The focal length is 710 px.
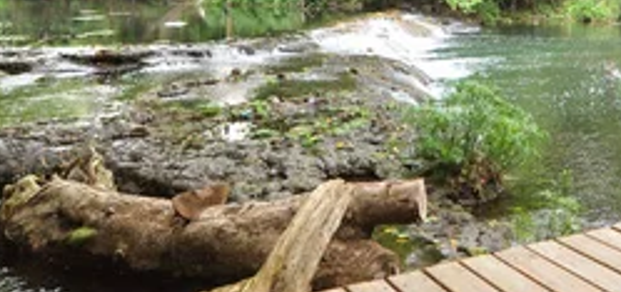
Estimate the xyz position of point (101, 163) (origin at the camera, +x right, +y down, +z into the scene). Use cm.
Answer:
(-171, 14, 654)

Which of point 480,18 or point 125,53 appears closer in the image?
point 125,53

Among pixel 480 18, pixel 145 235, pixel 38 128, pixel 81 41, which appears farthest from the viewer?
pixel 480 18

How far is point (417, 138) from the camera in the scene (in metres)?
7.72

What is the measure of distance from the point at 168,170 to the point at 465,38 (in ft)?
56.6

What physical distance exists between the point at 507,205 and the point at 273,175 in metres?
2.22

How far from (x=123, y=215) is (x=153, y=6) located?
41834 millimetres

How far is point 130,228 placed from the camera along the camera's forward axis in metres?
5.22

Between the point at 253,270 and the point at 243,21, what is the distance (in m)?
25.7

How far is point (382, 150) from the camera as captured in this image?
7.71 m

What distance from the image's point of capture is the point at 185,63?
51.3ft

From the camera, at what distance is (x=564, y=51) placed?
58.3 ft

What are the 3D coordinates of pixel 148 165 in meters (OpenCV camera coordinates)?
(-1.51, 0.18, 7.38)

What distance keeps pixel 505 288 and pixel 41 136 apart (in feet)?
22.7

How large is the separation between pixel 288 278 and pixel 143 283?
1897 mm

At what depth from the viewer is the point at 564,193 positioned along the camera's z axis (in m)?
6.70

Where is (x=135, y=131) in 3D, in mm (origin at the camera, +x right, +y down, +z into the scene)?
(-1923, -182, 8741)

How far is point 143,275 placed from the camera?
5205mm

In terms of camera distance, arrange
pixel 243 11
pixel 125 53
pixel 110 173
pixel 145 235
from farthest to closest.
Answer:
pixel 243 11 > pixel 125 53 > pixel 110 173 > pixel 145 235

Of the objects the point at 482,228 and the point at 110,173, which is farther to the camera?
the point at 110,173

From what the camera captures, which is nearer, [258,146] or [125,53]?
[258,146]

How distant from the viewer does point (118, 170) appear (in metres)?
7.25

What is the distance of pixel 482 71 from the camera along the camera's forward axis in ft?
49.5
